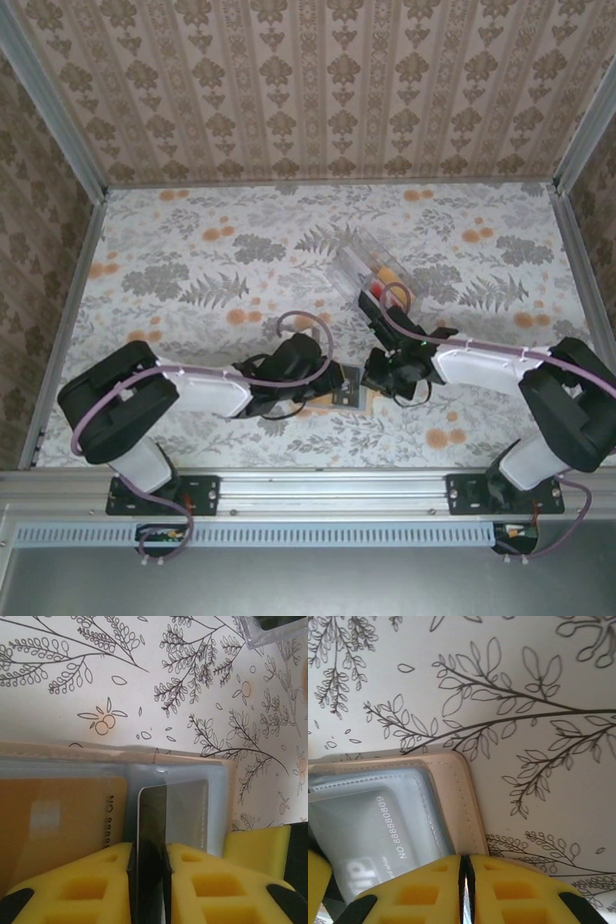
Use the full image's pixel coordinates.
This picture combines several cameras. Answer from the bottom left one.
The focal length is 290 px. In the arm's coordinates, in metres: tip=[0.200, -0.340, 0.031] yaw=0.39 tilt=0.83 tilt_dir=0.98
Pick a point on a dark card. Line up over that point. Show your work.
Dark card: at (153, 813)
Spot straight below the gripper: (149, 855)
Offset right in the image ~ 0.003 m
Offset up in the image ~ 0.014 m
Image right, in the arm's axes = (cos(yaw), sin(yaw)) = (cos(0.39), sin(0.39)) = (0.925, 0.380)
Image up, in the arm's axes = (-sin(yaw), cos(yaw)) = (-0.380, 0.925)
Move = offset right * image right + offset up * image up = 0.003 * (0.925, 0.380) + 0.014 * (-0.380, 0.925) = (-0.003, 0.014) m
Goal = tip + move = (0.200, -0.340) + (-0.003, 0.014) = (0.197, -0.326) m
Distance to move = sqrt((-0.003)**2 + 0.014**2) = 0.014 m
Lined up before moving (within 0.02 m)? 0.014 < 0.02, so yes
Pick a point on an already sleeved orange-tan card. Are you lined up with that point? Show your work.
Already sleeved orange-tan card: at (18, 840)
Spot straight below the gripper: (149, 855)
Offset right in the image ~ -0.040 m
Offset up in the image ~ 0.013 m
Image right, in the arm's axes = (cos(yaw), sin(yaw)) = (cos(0.39), sin(0.39)) = (0.925, 0.380)
Image up, in the arm's axes = (-sin(yaw), cos(yaw)) = (-0.380, 0.925)
Move = offset right * image right + offset up * image up = -0.040 * (0.925, 0.380) + 0.013 * (-0.380, 0.925) = (-0.042, -0.003) m
Goal = tip + move = (0.200, -0.340) + (-0.042, -0.003) = (0.158, -0.343) m
Distance to move = sqrt((-0.042)**2 + (-0.003)**2) = 0.042 m
Lined up (within 0.02 m)? 0.042 >= 0.02, so no
